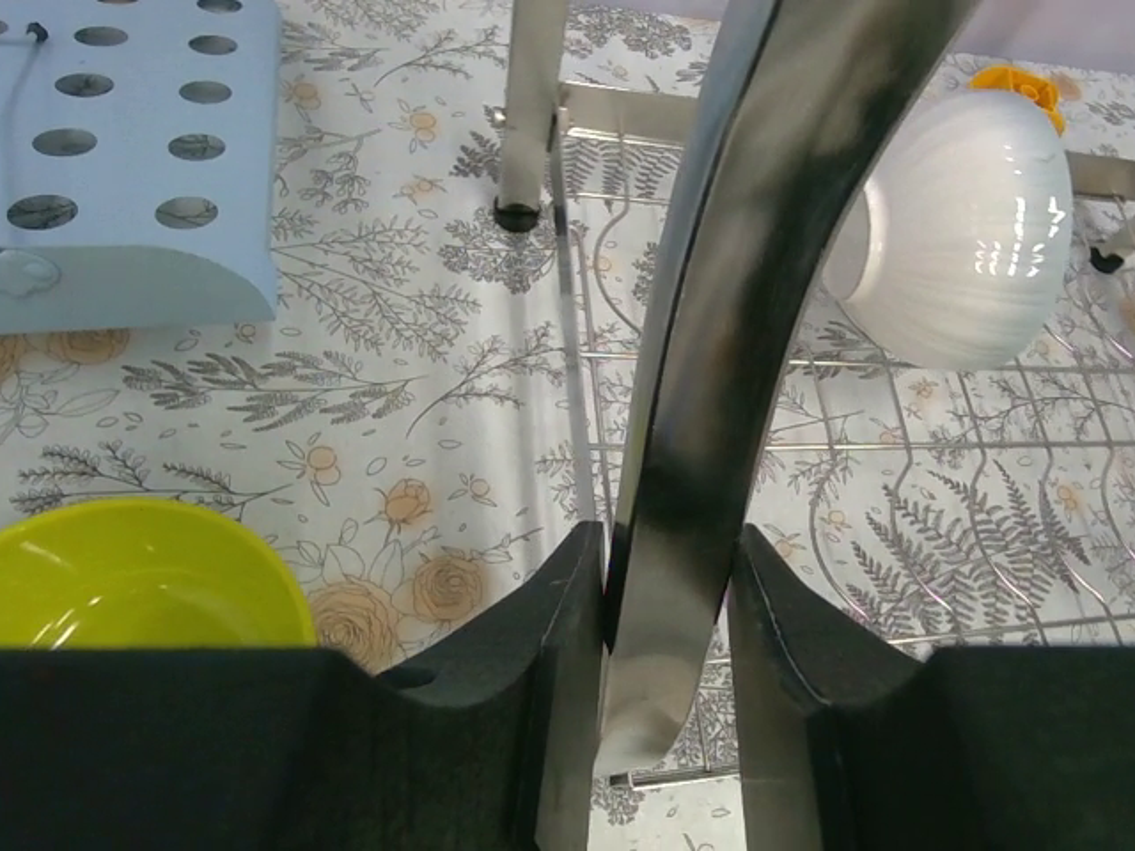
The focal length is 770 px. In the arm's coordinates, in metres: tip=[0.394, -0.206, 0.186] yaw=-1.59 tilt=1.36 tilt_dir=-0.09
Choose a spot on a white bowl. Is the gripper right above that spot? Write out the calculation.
White bowl: at (942, 270)
Going straight down, the gripper lands at: (671, 529)
Error right in the picture ~ 0.119 m
Error up in the picture ~ 0.133 m
Picture right, in the arm's axes = (cos(yaw), sin(yaw)) = (cos(-1.59), sin(-1.59)) = (-0.019, -1.000)
Picture up, in the arm's axes = (-sin(yaw), cos(yaw)) = (1.000, -0.019)
Move = error right * picture right + error up * picture up = 0.119 * (-0.019, -1.000) + 0.133 * (1.000, -0.019) = (0.131, -0.122) m
Goal = tip + move = (0.394, -0.206) + (0.131, -0.122) = (0.525, -0.328) m
Length of the move = sqrt(0.131**2 + (-0.122)**2) = 0.179 m
Lined up (within 0.02 m)? 0.179 >= 0.02, so no
